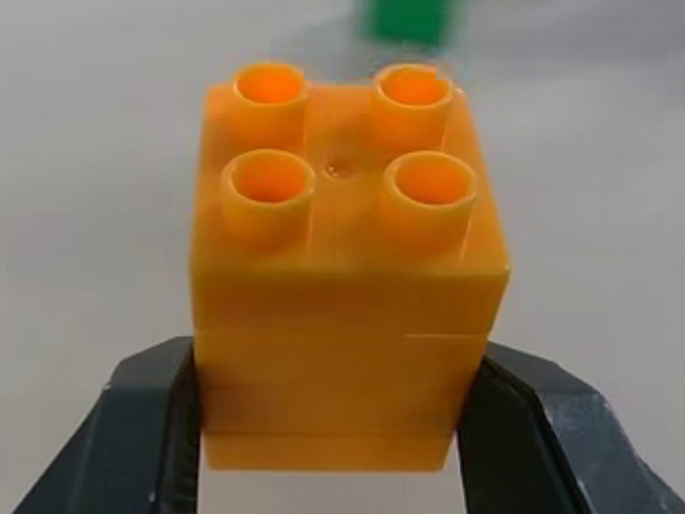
Which is the more faraway one, pixel <601, 428> or pixel <337, 426>? pixel <337, 426>
i need the depth for pixel <248, 102>
Report lengths in inches. 3.7
6 inches — is pixel <407, 316> closer than that to the camera? Answer yes or no. yes
